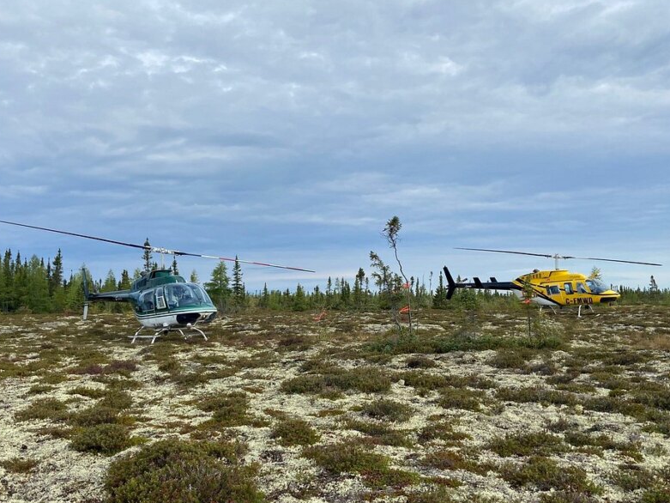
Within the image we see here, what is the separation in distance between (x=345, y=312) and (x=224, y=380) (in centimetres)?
3660

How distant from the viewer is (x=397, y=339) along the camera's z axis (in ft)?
83.1

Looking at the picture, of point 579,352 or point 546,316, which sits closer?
point 579,352

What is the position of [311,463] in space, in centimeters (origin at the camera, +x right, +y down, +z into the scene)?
(-47, 430, 902)

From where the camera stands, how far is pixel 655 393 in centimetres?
1331

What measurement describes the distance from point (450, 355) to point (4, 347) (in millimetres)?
25397

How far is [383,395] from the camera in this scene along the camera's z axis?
48.4 feet

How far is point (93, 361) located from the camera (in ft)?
71.9

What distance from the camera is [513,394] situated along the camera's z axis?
46.3 feet

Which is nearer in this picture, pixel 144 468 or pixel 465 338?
pixel 144 468

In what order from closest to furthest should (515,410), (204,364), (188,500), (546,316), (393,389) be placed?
1. (188,500)
2. (515,410)
3. (393,389)
4. (204,364)
5. (546,316)

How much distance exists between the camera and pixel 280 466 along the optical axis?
8840 mm

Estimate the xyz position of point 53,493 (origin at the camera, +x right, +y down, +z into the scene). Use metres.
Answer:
(-4.97, 4.28, 7.78)

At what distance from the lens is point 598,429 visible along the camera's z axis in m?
10.9

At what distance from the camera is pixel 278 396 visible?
585 inches

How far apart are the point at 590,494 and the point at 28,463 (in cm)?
1062

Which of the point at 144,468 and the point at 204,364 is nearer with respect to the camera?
the point at 144,468

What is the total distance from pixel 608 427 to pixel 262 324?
3169cm

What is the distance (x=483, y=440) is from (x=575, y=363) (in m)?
10.1

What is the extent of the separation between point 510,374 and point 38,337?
30.8m

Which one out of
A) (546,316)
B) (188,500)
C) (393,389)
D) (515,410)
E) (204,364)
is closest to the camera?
(188,500)

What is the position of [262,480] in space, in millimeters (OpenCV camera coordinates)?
(-1352, 4246, 8213)

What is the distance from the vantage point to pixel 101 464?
8947mm
